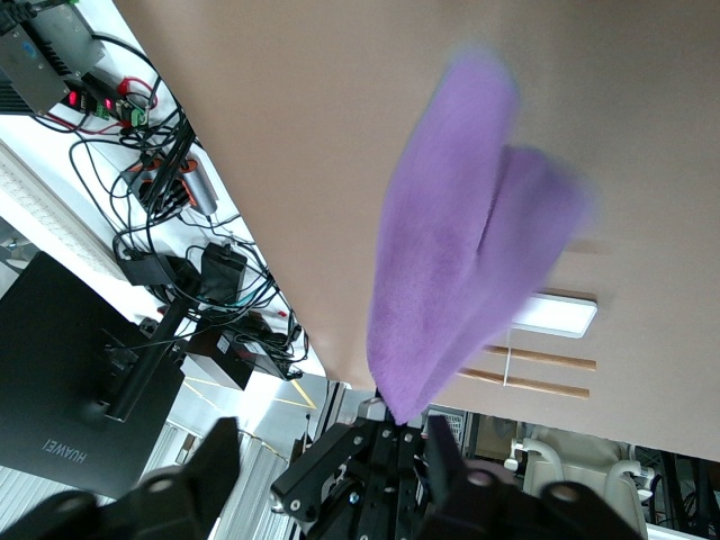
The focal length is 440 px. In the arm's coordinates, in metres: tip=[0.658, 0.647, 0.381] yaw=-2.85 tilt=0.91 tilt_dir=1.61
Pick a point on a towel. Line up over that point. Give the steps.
Towel: pixel (480, 216)
Spot straight below the gripper: above the image
Gap right in the image: about 0.039 m
Gap up in the image: about -0.018 m
Image right, in the arm's axes = (cos(yaw), sin(yaw)) = (cos(-2.85), sin(-2.85)) = (-0.958, -0.287)
Image up, in the arm's axes = (-sin(yaw), cos(yaw)) = (0.287, -0.958)
Move = gap right * image right + gap up * image up = 0.039 * (-0.958, -0.287) + (-0.018) * (0.287, -0.958) = (-0.043, 0.006) m
New position = tip + move = (0.658, 0.647) + (-0.043, 0.006) = (0.615, 0.653) m
Length of the move = sqrt((-0.043)^2 + 0.006^2) = 0.043 m
Lined up to begin with (within 0.02 m)? 0.043 >= 0.02, so no
